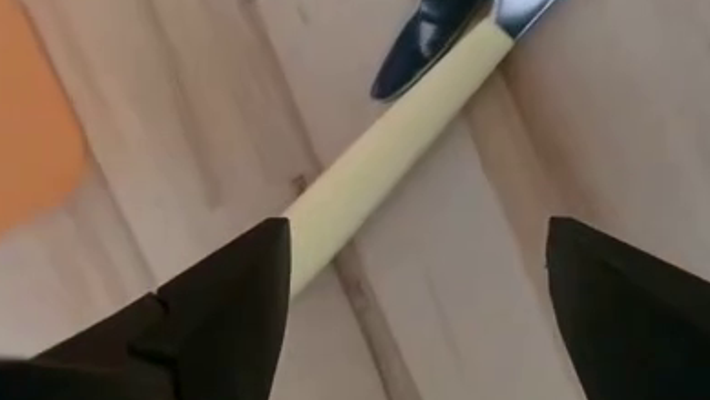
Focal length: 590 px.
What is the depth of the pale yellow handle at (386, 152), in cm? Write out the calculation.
Actual size ≈ 1.6 cm
Opposite edges: (365, 133), (407, 171)
Size in the image = sqrt((407 - 365)^2 + (171 - 133)^2) = 57 px
Distance = focal length * actual size / size in the image = 590 * 1.6 / 57 = 16.6 cm
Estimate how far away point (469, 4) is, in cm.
15.3
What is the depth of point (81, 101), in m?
0.19
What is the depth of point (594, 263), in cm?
8.6
